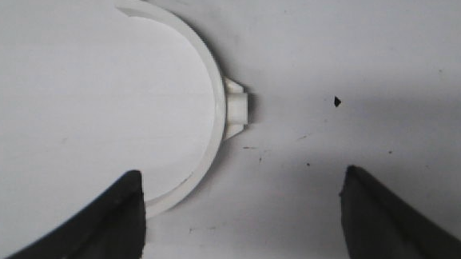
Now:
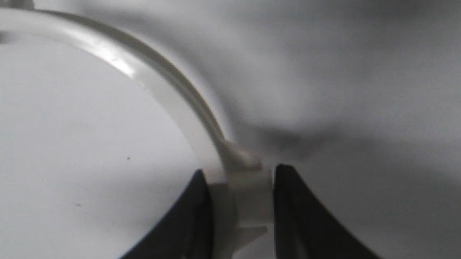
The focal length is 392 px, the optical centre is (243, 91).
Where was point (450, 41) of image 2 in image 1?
[26, 21]
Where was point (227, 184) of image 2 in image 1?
on the gripper
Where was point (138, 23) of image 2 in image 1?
out of view
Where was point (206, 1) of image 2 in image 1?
out of view
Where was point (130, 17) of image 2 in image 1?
out of view
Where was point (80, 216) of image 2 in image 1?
out of view
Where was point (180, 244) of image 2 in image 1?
on the gripper
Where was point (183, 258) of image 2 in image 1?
on the gripper
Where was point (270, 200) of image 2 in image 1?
on the gripper
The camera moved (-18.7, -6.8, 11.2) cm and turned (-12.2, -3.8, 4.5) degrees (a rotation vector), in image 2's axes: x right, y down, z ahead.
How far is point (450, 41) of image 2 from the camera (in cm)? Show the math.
In image 1: (26, 21)
Lens distortion: small
Corrected for the turn = (26, 21) rotated by (12.2, 3.8, -4.5) degrees = (39, -48)
Shift in x = 39 - 450 = -411 px
Pixels from centre = 39 - 243 = -204 px
Depth = (focal length * move right - pixels from centre * move ahead) / shift = (392 * (-18.7) - (-204) * 11.2) / (-411) = (-7330.4 - (-2284.8)) / (-411) = -5045.6 / (-411) = 12.3 cm
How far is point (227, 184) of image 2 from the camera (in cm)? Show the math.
In image 1: it moves with the camera, so can't triangulate
Depth ~ 10.0 cm
